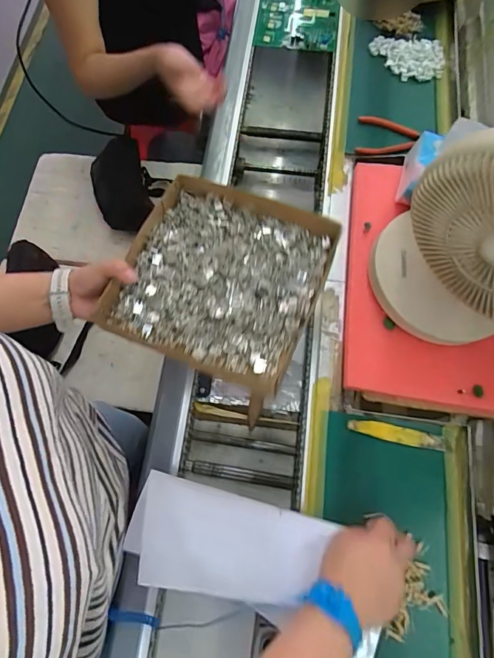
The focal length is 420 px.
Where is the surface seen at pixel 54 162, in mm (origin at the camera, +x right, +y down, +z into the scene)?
(-460, -397, 933)

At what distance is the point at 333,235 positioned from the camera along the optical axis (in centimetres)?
50.5

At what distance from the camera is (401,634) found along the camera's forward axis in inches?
21.38

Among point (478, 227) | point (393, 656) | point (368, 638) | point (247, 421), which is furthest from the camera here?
point (247, 421)

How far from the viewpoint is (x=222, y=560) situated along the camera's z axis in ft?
1.594

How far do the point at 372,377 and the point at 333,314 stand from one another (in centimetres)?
10.2

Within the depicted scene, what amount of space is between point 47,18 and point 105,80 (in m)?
1.217

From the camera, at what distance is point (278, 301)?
0.475m

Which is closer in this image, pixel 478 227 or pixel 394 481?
pixel 478 227

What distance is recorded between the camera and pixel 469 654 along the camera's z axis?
21.50 inches

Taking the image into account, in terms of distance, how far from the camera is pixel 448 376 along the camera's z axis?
58.4 cm

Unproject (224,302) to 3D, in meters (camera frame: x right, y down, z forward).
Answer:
(-0.027, -0.032, 0.464)

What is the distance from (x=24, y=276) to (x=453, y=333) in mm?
539

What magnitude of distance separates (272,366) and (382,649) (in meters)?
0.369

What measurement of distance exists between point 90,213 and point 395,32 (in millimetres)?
708

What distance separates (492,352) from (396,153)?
1.125 ft

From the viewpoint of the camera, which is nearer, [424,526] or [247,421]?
[424,526]

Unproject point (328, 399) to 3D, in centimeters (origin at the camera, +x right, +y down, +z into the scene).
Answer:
(10.8, 9.0, 60.3)

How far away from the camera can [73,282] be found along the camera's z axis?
470 millimetres

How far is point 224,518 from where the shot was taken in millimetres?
502

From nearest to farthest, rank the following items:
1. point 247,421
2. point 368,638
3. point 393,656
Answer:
point 368,638 → point 393,656 → point 247,421

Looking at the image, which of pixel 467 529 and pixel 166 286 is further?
pixel 467 529

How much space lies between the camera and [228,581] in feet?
1.564
